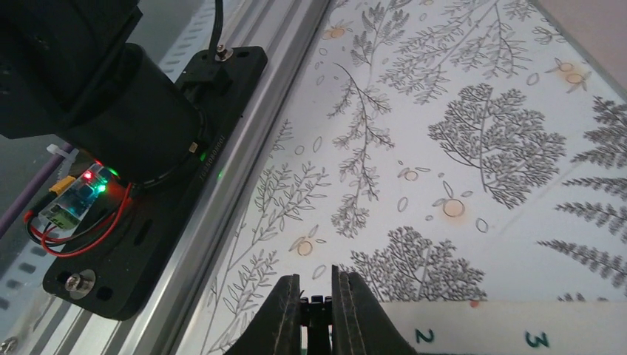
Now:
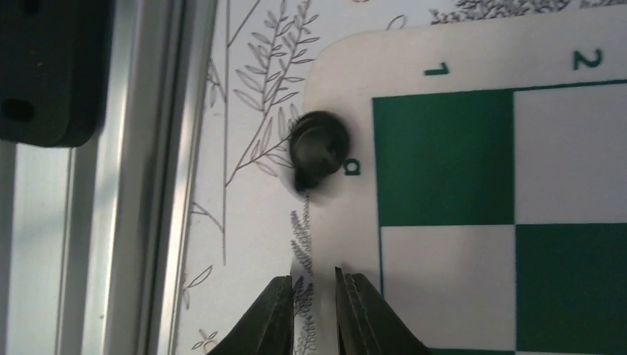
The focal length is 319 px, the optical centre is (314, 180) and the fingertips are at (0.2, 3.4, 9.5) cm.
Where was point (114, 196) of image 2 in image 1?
out of view
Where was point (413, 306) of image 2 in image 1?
out of view
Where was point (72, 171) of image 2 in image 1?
[112, 336]
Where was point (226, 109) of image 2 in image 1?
[215, 309]
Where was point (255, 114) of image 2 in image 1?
[230, 314]
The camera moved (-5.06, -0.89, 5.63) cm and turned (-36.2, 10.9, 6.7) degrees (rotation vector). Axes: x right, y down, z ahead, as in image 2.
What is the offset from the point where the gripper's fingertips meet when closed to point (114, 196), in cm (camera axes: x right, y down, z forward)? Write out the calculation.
In image 1: out of view, so can't triangulate
Estimated depth ≈ 10.4 cm
Right of the camera = (x - centre x) · depth / focal length = (114 - 314) · 10.4 / 319 = -6.5 cm
Down from the camera = (y - centre y) · depth / focal length = (196 - 180) · 10.4 / 319 = 0.5 cm
Offset = (right, down, depth) - fingertips = (-6.5, 0.5, 10.4) - (0.2, 3.4, 9.5) = (-6.7, -2.9, 0.9) cm
Between the fingers? no
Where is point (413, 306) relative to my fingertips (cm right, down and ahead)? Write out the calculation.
In image 1: out of view, so can't triangulate
Estimated depth ≈ 9.4 cm
Right of the camera = (x - centre x) · depth / focal length = (413 - 314) · 9.4 / 319 = 2.9 cm
Down from the camera = (y - centre y) · depth / focal length = (306 - 180) · 9.4 / 319 = 3.7 cm
Offset = (right, down, depth) - fingertips = (2.9, 3.7, 9.4) - (0.2, 3.4, 9.5) = (2.7, 0.3, -0.1) cm
Between the fingers? maybe
